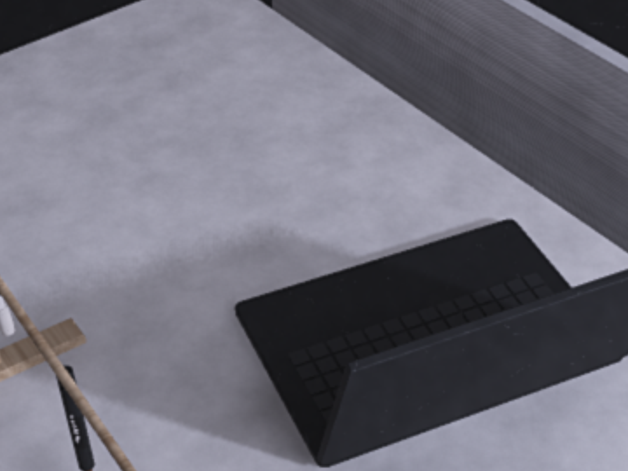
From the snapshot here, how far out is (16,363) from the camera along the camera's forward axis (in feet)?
3.561

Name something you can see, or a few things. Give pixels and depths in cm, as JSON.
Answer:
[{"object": "marker", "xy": [77, 428], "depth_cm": 89.6}, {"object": "laptop", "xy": [450, 361], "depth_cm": 90.2}]

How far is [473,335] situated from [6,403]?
0.442m

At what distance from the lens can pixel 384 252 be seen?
1.207 metres

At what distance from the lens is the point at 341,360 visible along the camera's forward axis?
3.544 feet

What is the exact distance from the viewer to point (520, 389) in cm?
104.0

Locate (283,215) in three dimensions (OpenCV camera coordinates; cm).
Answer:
(-3.2, -2.1, 125.2)

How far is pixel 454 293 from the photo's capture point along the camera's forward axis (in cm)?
114.3

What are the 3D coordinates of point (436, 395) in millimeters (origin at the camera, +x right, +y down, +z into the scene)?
(99, 129, 958)

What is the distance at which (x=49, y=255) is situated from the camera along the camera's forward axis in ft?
3.973

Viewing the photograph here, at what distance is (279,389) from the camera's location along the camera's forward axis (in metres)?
1.058

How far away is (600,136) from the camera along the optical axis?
1.303 meters
